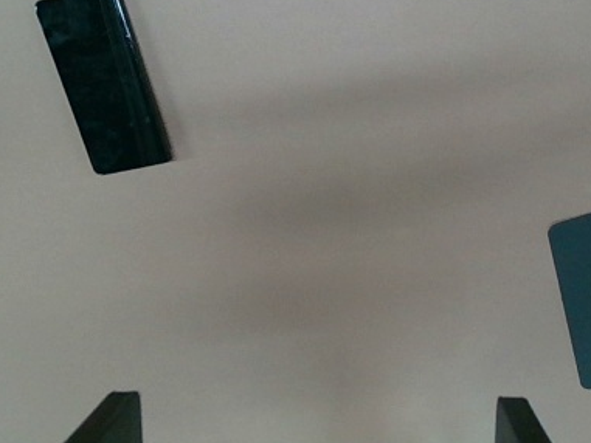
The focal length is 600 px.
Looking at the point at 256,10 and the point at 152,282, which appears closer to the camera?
the point at 256,10

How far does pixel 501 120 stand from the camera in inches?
20.42

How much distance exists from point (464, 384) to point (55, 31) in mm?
521

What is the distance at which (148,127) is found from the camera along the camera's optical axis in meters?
0.543

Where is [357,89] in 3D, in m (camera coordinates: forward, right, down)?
(0.520, 0.055, -0.117)

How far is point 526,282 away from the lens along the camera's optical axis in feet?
1.908

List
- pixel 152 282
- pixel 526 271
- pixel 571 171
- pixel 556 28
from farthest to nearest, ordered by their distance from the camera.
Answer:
pixel 152 282, pixel 526 271, pixel 571 171, pixel 556 28

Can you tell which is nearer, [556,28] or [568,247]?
[556,28]

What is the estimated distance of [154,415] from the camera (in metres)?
0.682

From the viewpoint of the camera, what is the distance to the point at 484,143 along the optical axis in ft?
1.735

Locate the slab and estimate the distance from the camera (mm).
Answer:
(104, 78), 529 mm

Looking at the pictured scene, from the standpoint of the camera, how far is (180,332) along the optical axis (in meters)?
0.636

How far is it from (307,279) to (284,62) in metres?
0.213

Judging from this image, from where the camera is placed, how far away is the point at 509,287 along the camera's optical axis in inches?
23.05

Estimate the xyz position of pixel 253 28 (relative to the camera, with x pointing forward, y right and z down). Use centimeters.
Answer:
(50.7, -3.5, -16.4)

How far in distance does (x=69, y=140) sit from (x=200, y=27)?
0.531 ft

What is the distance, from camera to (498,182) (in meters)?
0.542

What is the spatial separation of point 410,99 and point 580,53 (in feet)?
0.502
